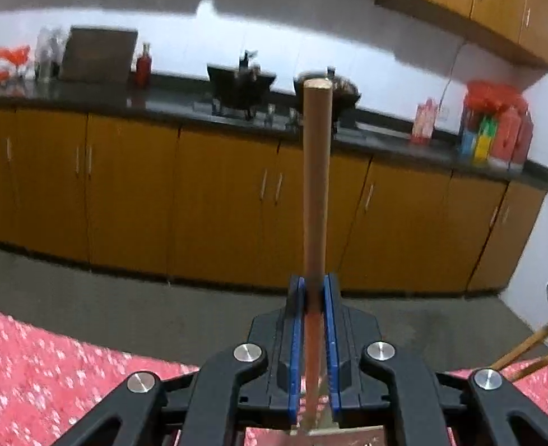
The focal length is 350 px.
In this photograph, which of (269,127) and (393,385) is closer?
(393,385)

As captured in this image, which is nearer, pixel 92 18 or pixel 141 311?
pixel 141 311

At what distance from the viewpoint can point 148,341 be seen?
117.4 cm

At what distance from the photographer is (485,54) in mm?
1702

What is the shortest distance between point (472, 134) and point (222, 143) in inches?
57.12

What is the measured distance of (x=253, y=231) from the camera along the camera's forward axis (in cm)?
141.5

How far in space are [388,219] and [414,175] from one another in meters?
0.22

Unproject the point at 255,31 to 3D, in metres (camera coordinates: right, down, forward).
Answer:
(-0.118, -0.970, 1.573)

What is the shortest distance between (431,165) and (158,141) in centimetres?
112.6

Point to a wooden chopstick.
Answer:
[316,181]

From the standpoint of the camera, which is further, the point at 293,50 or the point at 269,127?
the point at 293,50

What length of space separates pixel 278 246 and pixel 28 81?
157.3cm

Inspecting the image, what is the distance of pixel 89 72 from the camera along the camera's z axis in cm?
149.6

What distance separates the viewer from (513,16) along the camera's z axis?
4.159ft

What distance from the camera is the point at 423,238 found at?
153.1cm

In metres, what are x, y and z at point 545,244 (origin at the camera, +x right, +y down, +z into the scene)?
(1.517, 0.157, 1.511)

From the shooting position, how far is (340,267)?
155.5cm

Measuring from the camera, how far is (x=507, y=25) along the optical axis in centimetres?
129.1
